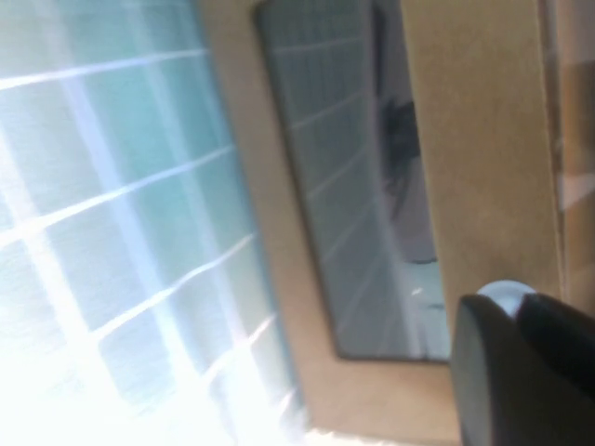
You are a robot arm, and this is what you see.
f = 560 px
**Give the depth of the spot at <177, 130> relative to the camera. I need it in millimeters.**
Looks like 271 mm.

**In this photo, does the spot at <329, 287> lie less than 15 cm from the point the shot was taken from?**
No

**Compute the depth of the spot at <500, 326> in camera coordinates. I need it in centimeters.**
9.8 cm from the camera.

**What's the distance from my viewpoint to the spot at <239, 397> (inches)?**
Close to 11.5 in.

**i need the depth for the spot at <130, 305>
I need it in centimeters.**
Somewhere near 24.0 cm.

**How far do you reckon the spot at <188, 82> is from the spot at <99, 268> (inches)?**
roughly 4.2 in

